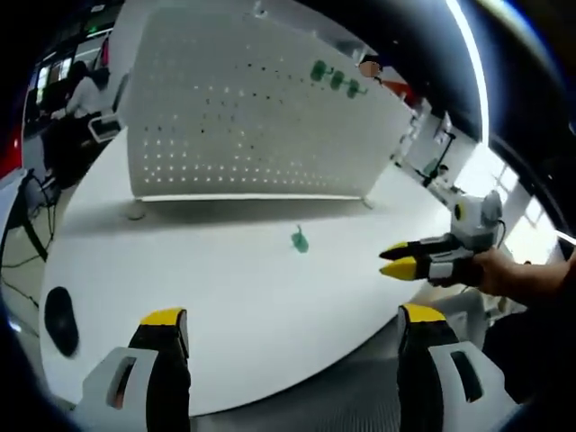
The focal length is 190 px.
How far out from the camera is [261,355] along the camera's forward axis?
0.657ft

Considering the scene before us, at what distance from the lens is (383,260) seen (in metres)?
0.437

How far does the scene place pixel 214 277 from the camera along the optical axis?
0.864ft

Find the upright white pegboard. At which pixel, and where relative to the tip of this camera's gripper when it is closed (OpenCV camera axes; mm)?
(243, 117), offset (-82, -234, 175)

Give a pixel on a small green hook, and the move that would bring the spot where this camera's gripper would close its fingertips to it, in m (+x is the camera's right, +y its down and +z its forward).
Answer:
(299, 240), offset (0.019, -0.010, 0.257)

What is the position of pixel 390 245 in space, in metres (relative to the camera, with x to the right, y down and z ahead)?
(0.289, 0.072, 0.504)

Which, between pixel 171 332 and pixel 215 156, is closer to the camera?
pixel 171 332

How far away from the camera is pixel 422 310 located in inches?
3.31

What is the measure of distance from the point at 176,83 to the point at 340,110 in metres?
0.336

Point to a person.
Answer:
[85, 99]

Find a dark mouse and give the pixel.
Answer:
[58,319]

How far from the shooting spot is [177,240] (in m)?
0.283

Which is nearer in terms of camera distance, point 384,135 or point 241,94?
point 241,94

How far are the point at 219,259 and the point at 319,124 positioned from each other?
33.8cm

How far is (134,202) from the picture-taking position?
0.979 ft

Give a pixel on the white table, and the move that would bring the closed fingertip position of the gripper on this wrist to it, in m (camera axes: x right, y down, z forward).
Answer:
[207, 279], offset (-0.122, 0.037, 0.132)

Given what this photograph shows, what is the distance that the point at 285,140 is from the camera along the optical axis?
37.5 cm

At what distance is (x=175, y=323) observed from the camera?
2.91 inches

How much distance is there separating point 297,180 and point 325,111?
18.4 cm

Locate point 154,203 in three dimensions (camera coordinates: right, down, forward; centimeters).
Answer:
(-28.0, -3.4, 31.9)

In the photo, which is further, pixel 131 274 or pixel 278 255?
pixel 278 255

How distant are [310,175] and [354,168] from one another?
0.152 m
